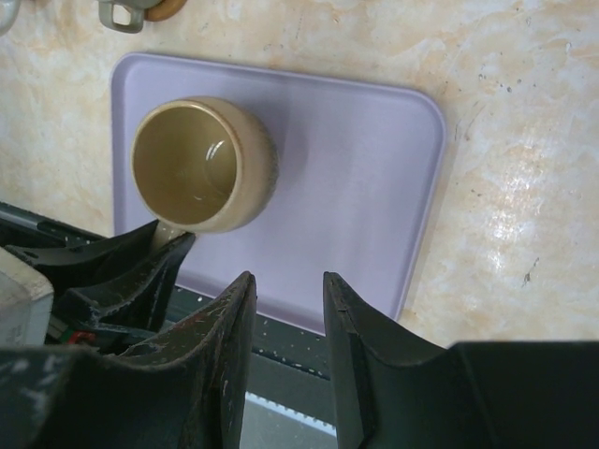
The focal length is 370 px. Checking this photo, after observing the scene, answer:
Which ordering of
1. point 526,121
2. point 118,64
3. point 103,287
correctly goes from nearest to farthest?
point 103,287 < point 526,121 < point 118,64

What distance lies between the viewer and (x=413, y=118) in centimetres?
27.4

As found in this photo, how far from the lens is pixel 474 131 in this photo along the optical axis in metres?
0.266

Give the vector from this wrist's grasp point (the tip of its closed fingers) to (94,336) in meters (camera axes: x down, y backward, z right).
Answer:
(0.036, -0.037, -0.101)

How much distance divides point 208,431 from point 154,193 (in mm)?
234

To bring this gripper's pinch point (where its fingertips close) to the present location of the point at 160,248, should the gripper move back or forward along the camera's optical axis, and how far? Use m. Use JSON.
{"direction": "forward", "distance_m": 0.110}

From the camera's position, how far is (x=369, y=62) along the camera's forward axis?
277 mm

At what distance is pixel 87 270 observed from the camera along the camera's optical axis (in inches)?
8.55

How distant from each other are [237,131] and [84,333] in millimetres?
147

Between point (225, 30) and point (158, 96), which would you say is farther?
point (158, 96)

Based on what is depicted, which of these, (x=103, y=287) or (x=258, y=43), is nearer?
(x=103, y=287)

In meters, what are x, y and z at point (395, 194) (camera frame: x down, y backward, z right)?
(-0.027, -0.294, 0.077)

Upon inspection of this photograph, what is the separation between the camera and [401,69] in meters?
0.270

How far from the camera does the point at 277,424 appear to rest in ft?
1.317

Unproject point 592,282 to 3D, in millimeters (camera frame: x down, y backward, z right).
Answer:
(40, -267, 216)

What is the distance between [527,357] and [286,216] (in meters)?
0.302

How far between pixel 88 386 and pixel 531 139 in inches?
11.69

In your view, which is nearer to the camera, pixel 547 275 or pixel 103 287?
pixel 103 287

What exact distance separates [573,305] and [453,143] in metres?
0.153

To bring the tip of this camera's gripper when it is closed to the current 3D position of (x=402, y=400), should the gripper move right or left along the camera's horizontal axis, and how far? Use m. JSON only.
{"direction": "right", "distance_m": 0.018}

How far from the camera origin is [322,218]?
0.321 metres

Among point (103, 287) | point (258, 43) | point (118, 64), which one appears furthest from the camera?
point (118, 64)

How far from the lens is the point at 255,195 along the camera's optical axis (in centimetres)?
26.0

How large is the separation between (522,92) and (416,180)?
3.59 inches

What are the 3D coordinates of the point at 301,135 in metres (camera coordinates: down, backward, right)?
(-0.077, -0.307, 0.002)

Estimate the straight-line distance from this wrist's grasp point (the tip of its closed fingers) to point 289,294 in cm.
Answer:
20.9

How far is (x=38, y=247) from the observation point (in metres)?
0.449
